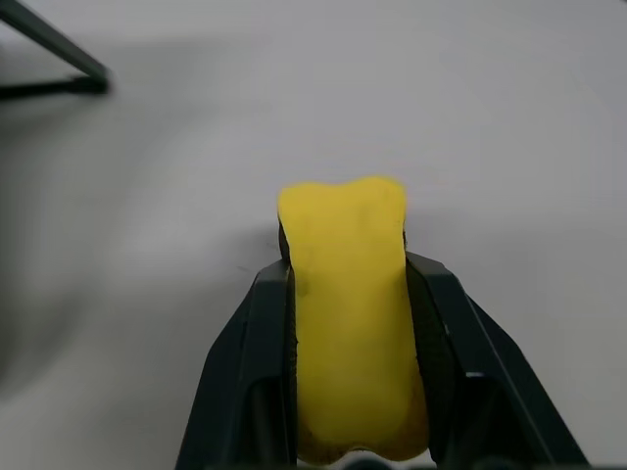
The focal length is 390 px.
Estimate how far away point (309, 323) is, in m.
0.082
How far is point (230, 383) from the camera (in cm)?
6.0
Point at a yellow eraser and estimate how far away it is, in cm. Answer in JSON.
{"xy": [348, 313], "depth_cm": 8.3}
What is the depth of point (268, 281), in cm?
7.9
